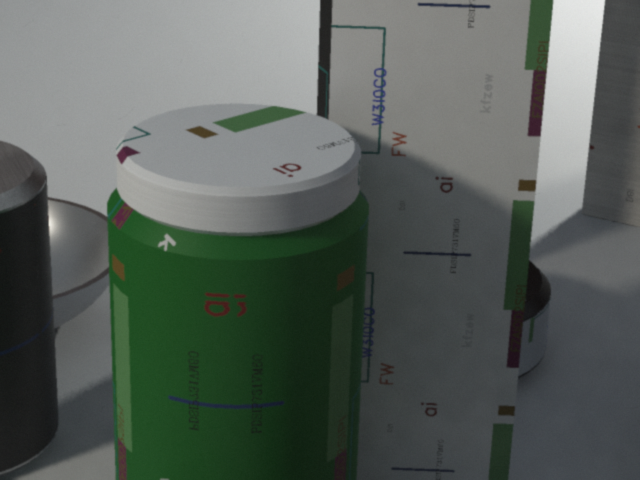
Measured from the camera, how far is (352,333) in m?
0.47

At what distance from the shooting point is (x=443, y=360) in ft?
1.73

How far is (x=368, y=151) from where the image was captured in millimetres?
497

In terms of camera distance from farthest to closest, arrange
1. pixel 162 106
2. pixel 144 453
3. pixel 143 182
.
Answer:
pixel 162 106 > pixel 144 453 > pixel 143 182

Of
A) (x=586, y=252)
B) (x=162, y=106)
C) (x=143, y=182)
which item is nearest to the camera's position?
(x=143, y=182)

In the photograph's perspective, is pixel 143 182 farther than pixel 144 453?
No

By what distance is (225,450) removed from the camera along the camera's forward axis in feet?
1.50

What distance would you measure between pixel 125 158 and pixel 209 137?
2.9 centimetres

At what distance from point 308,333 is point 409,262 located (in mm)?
77

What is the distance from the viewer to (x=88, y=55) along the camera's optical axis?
1.01 m

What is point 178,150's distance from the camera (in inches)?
17.73

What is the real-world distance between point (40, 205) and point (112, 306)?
0.267ft

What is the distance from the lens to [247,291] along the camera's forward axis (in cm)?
43.4

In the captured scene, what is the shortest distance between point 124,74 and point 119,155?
0.54 meters

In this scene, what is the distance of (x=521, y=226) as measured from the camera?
507mm

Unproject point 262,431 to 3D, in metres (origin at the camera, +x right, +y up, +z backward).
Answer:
(-0.017, -0.057, -0.455)

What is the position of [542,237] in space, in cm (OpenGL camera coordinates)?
(11.1, 0.1, -76.4)

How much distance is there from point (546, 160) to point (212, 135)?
0.43 m

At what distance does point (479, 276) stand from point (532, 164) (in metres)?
0.04

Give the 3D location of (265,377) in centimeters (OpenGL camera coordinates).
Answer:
(-1.6, -4.0, -44.7)

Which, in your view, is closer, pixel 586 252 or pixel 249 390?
pixel 249 390

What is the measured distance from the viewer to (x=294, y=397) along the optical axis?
1.489 ft
